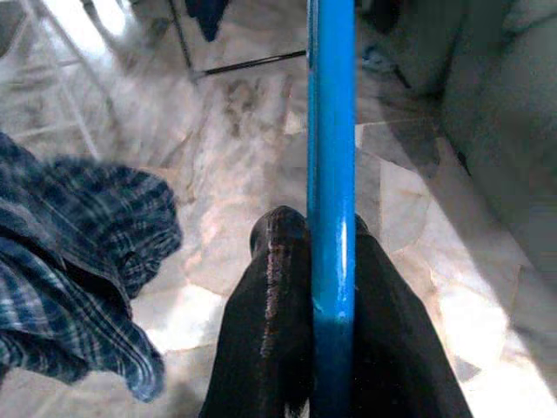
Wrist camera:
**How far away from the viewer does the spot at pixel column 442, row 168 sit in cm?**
Approx. 95.7 centimetres

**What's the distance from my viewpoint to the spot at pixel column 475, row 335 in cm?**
Approx. 75.2 centimetres

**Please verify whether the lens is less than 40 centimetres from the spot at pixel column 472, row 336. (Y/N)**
N

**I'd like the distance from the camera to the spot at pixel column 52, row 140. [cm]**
Approx. 113.1 centimetres

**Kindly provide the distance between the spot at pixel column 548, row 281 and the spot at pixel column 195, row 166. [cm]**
Approx. 91.2 centimetres

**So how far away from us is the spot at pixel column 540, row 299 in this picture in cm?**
Approx. 78.1 centimetres

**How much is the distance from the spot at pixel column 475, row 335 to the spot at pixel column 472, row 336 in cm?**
Approx. 0.8 centimetres

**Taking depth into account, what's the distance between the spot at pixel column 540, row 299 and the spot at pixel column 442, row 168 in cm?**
Approx. 38.2 centimetres

